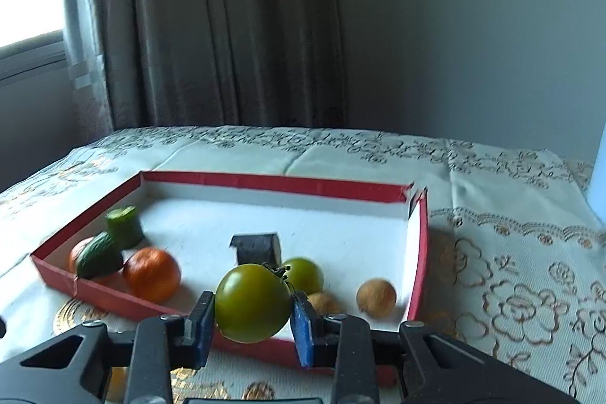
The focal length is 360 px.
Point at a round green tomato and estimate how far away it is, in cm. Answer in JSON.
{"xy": [251, 301], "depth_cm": 12.4}
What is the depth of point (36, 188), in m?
0.526
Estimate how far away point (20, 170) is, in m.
0.830
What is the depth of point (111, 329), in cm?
24.2
